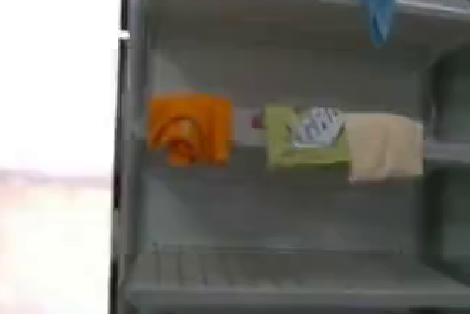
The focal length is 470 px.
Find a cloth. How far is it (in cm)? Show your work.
Pixel: (188, 130)
Edges: (147, 130), (231, 130)
Size in the image = 231 - 147 = 84 px
Real size: about 18.1 cm
Depth = focal length * real size / size in the image = 470 * 18.1 / 84 = 101.3 cm
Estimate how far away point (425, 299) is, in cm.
113.9
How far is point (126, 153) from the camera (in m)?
0.92
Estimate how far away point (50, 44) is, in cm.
151.0
